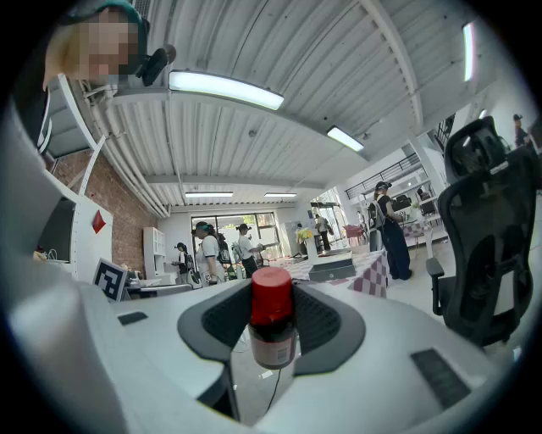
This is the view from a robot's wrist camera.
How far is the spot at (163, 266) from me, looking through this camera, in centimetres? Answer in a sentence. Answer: From the lens, the spot at (163, 266) is about 296.4 centimetres away.
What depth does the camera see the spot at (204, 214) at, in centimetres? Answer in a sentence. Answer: The spot at (204, 214) sits 444.3 centimetres from the camera.
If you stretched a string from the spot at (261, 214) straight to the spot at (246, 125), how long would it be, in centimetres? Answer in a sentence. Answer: The straight-line distance between the spot at (261, 214) and the spot at (246, 125) is 334.4 centimetres.
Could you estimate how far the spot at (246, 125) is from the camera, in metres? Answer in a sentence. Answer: From the viewpoint of this photo, the spot at (246, 125) is 1.865 metres away.
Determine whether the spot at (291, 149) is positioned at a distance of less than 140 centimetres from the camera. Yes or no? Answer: No.
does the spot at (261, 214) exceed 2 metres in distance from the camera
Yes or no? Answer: Yes.
